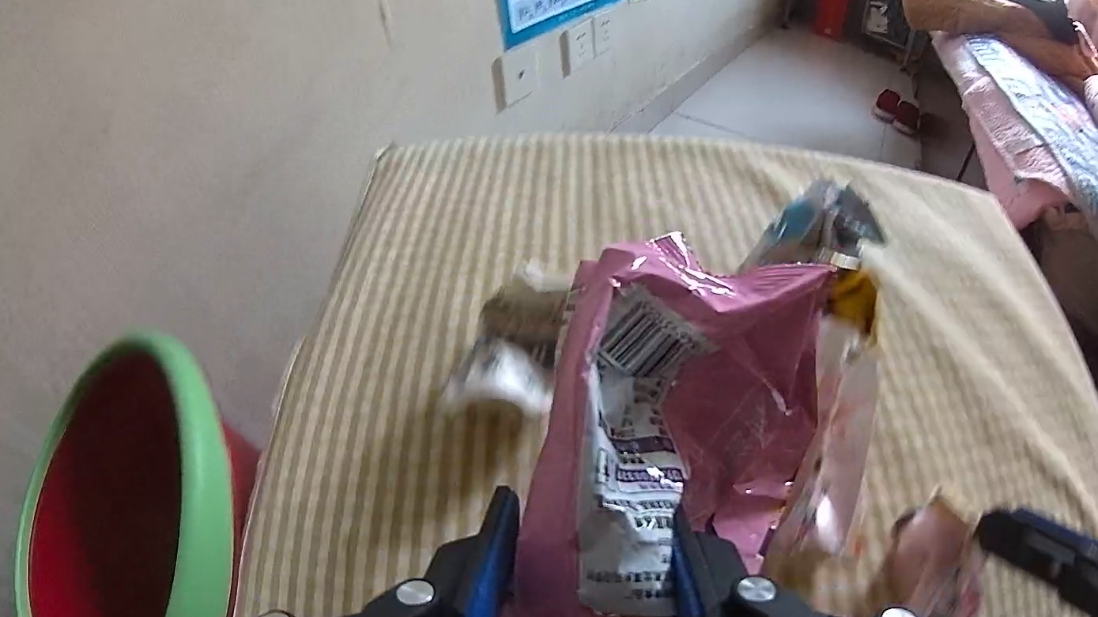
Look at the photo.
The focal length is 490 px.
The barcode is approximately 19 mm in width.
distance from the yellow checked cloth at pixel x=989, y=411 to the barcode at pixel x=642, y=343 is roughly 242 mm
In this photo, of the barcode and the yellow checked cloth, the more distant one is the yellow checked cloth.
